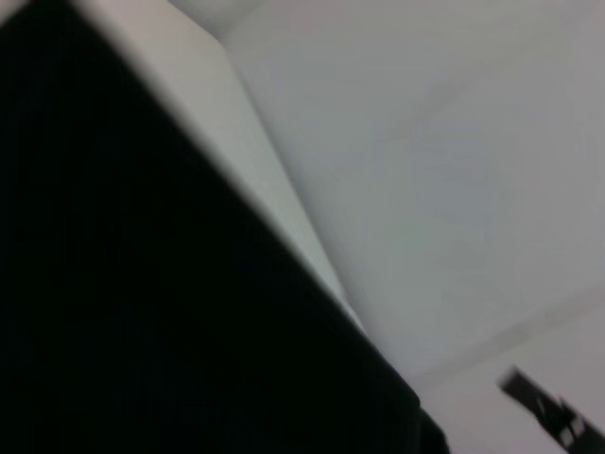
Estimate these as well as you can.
**Question:** Tell me the distance from the camera to the spot at pixel <150, 14>.
**Answer:** Approx. 863 millimetres

**Question:** I'd like to know the distance between the spot at pixel <526, 240> and the spot at pixel <150, 14>.
**Answer:** Approx. 630 millimetres

**Question:** I want to know how far the spot at pixel <428, 135> is from the camera.
**Answer:** Approx. 867 millimetres

